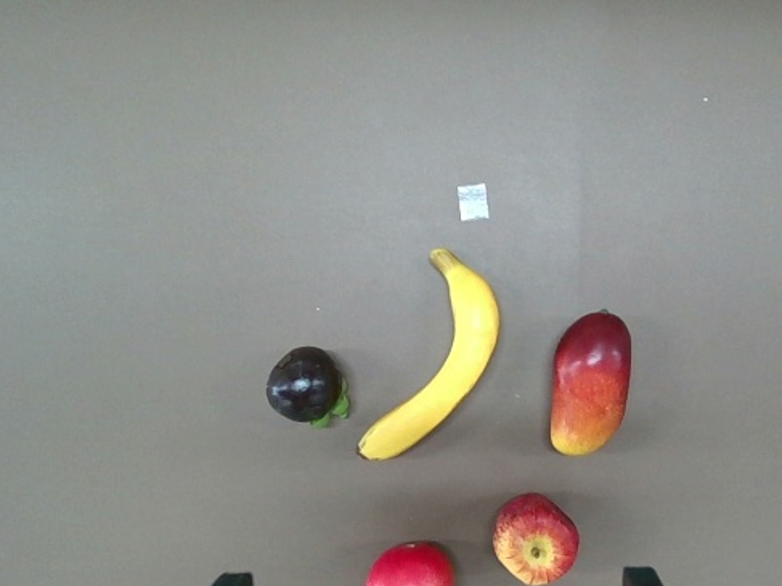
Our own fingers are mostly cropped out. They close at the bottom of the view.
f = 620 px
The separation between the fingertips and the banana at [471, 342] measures 35.8 centimeters.
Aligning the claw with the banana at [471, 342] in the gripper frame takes 0.1 centimeters right and 3.6 centimeters up.
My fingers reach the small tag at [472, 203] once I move 0.2 centimeters right, 15.4 centimeters up and 38.6 centimeters forward.
